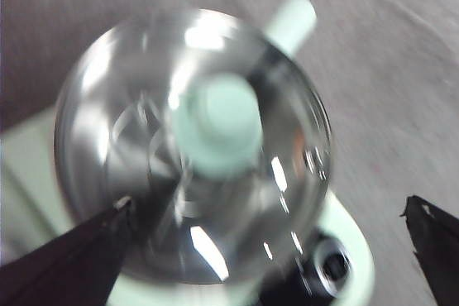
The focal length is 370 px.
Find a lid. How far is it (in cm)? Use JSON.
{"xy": [184, 69], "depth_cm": 23.3}
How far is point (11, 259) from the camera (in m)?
0.22
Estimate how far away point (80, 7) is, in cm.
37.1
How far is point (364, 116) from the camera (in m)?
0.45
